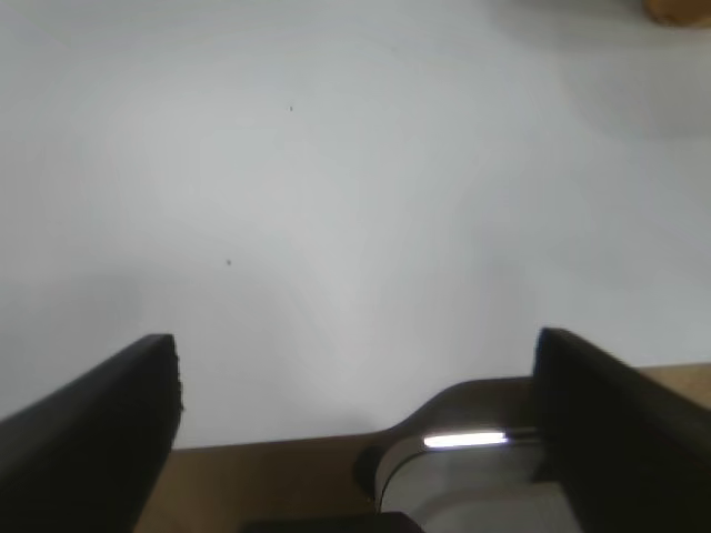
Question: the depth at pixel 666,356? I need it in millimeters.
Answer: About 299 millimeters.

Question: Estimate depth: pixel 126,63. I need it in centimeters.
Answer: About 31.4 centimeters.

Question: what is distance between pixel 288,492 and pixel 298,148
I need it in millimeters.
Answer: About 176 millimeters.

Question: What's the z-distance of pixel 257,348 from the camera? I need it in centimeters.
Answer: About 28.9 centimeters.

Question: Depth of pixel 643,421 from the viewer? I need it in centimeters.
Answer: About 8.3 centimeters.

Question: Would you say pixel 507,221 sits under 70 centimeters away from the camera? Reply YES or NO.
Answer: YES.

